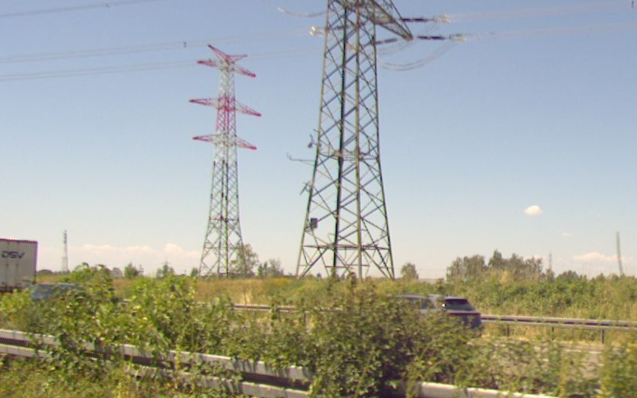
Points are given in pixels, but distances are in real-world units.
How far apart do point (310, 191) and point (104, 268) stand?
58.8 m

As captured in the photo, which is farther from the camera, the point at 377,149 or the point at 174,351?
the point at 377,149

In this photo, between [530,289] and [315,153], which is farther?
[315,153]

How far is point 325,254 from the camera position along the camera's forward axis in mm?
66556

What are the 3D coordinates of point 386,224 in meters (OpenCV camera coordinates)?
(5.80, 2.05, 69.85)

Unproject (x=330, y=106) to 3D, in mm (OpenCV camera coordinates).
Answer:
(1169, -7320, 68939)

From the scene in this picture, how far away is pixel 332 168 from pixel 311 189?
3608 millimetres

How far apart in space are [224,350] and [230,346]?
0.16 metres

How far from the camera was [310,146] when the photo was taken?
69096 millimetres

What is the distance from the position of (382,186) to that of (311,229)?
7.15 m

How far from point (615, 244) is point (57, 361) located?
24.4ft

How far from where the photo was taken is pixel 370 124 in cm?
7009

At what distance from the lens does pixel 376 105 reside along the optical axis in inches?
2783

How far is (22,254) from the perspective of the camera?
4936 cm

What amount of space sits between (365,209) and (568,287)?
3516 centimetres

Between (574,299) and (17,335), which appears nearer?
(17,335)

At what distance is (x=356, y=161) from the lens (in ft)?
234

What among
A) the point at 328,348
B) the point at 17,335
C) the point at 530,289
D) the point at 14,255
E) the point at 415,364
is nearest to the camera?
the point at 328,348

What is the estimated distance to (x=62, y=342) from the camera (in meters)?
9.59

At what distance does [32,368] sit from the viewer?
11314 millimetres

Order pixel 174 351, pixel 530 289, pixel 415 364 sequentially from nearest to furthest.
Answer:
pixel 174 351, pixel 415 364, pixel 530 289

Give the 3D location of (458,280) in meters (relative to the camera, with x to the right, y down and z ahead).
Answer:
(6.26, 3.53, 36.43)

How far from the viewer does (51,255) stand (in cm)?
4985
